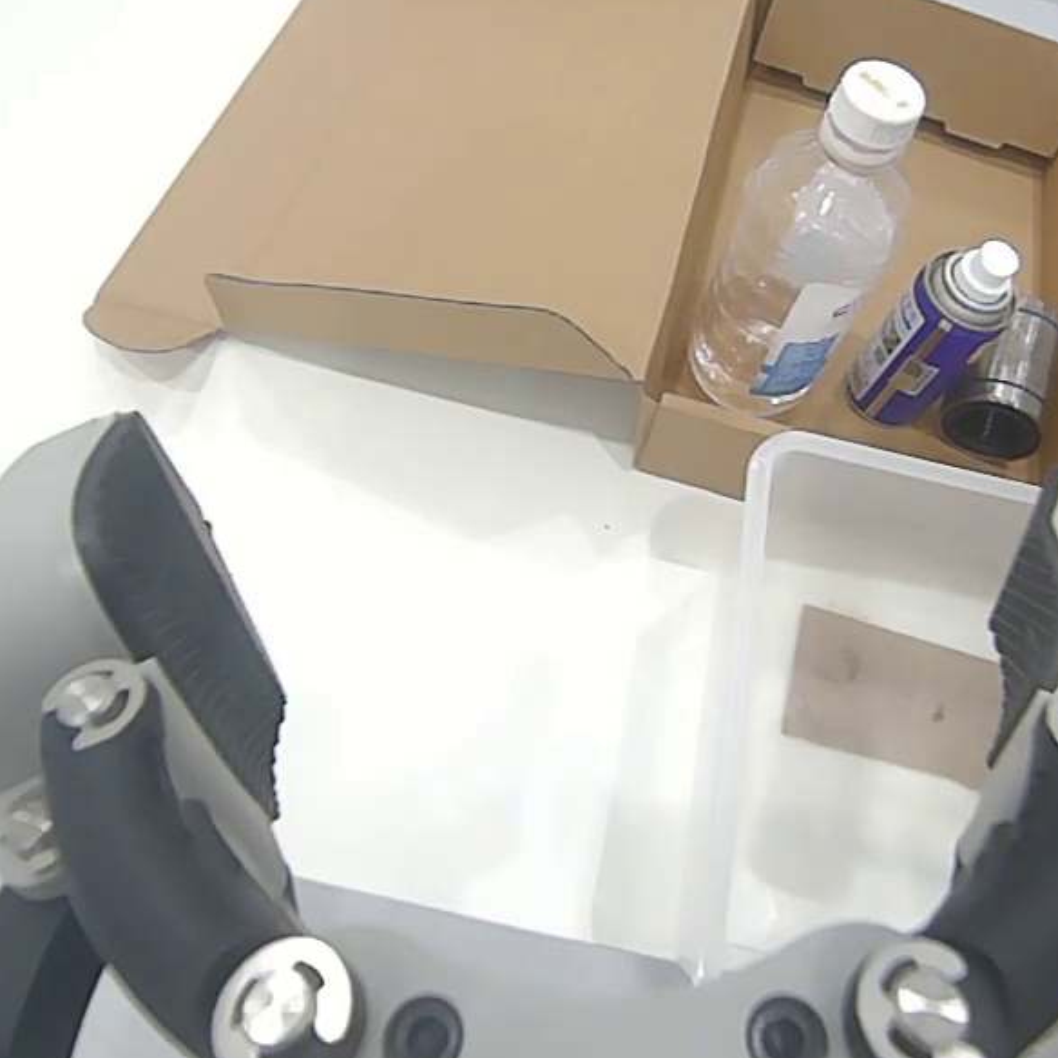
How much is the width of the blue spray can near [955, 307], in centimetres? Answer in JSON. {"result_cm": 3.9}
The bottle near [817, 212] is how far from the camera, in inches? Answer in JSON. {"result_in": 12.5}
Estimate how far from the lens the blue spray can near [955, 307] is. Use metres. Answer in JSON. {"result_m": 0.365}
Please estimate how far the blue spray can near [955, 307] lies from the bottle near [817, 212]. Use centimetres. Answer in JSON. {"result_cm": 8.8}
